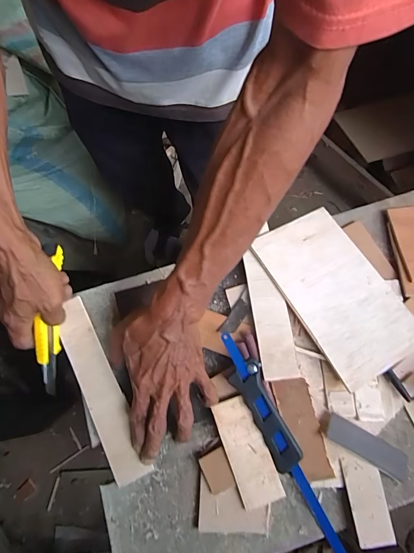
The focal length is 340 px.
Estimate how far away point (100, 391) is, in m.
0.389
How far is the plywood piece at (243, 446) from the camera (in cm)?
37.8
